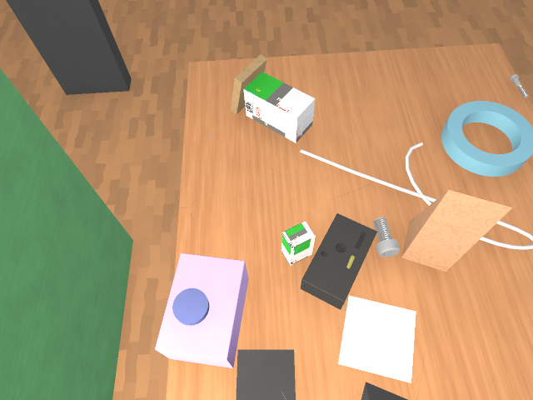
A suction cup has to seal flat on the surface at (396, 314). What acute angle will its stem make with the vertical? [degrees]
0
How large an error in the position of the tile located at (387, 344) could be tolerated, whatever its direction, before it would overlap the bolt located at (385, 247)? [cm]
5.4
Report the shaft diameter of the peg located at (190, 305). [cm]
3.5
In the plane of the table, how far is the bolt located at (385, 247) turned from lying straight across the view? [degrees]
83
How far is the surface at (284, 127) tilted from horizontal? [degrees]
90
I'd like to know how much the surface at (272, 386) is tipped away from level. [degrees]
0
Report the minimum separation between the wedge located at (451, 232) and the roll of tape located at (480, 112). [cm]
10.3
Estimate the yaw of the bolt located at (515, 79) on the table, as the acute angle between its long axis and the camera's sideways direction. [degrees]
83
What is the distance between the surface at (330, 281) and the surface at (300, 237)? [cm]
5.6
